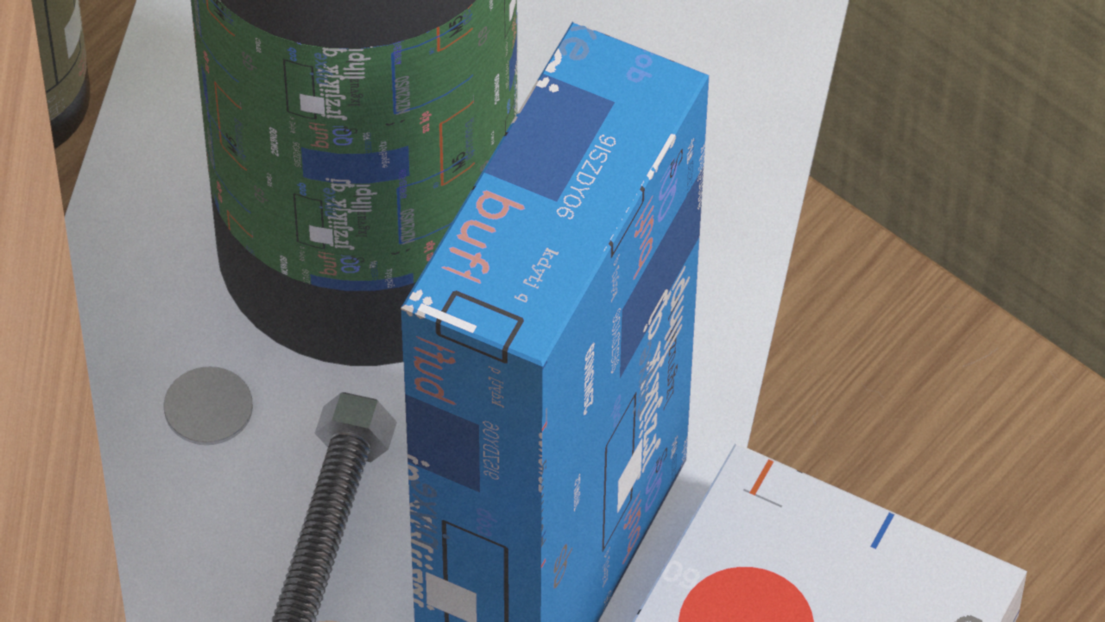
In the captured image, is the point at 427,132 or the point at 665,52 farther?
the point at 665,52

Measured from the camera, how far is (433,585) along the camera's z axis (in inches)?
47.20

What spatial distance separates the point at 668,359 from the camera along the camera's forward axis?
1.21 meters

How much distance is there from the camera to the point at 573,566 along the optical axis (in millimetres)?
1199

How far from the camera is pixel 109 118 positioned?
1348 millimetres

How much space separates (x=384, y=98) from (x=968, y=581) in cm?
20.8

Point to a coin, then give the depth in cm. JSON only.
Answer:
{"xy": [208, 405], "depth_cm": 129.2}

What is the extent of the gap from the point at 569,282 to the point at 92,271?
0.868ft

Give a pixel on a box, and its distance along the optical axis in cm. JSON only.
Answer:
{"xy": [558, 343], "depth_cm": 108.6}

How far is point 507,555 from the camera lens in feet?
3.83

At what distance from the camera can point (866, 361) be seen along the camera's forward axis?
4.286ft

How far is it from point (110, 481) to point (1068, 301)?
539 millimetres

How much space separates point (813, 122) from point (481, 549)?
0.768 ft

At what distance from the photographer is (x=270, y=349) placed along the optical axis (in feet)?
4.28

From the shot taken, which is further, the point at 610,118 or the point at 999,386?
the point at 999,386

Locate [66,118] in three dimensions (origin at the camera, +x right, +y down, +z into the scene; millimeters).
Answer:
(-143, -57, 1339)

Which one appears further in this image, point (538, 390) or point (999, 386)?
point (999, 386)

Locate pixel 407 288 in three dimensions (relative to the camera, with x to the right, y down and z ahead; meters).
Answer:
(-0.041, -0.006, 1.271)

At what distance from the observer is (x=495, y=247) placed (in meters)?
1.10
